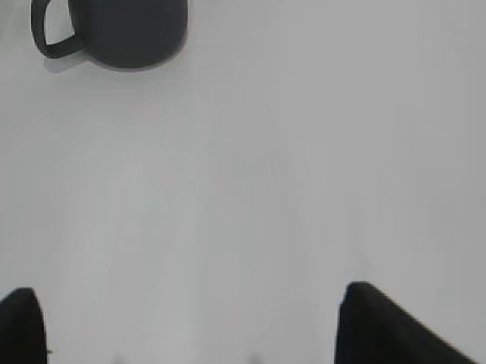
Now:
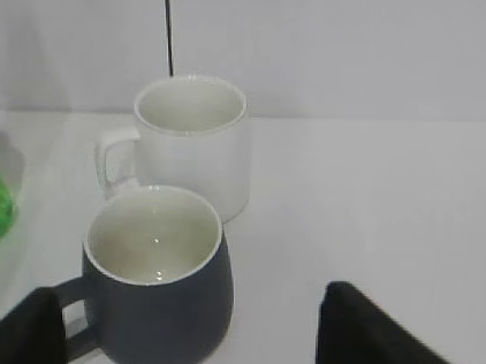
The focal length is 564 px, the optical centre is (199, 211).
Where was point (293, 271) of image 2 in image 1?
[237, 2]
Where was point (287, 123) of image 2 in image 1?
out of view
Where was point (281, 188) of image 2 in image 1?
out of view
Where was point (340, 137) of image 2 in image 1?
out of view
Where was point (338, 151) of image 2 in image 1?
out of view
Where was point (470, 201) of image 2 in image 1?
out of view
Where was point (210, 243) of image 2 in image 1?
out of view
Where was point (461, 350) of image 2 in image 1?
[363, 42]
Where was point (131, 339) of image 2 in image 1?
[109, 25]
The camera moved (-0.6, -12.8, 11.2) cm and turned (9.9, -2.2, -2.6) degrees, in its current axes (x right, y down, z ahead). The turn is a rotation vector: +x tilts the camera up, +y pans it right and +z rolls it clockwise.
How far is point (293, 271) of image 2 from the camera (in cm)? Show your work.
Same point in image 1: (237, 2)
Lens distortion: small
Without the rotation = (237, 2) rotated by (-9.9, 2.2, 2.6) degrees = (263, 109)
Shift in y = 109 - 271 = -162 px
Pixels from centre = 109 - 211 = -102 px
Depth = (focal length × move down - pixels from centre × move ahead) / shift = (564 × (-12.8) - (-102) × 11.2) / (-162) = (-7219.2 - (-1142.4)) / (-162) = -6076.8 / (-162) = 37.5 cm
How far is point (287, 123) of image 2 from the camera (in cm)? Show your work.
Same point in image 1: out of view, so can't triangulate
Depth ≈ 51.3 cm
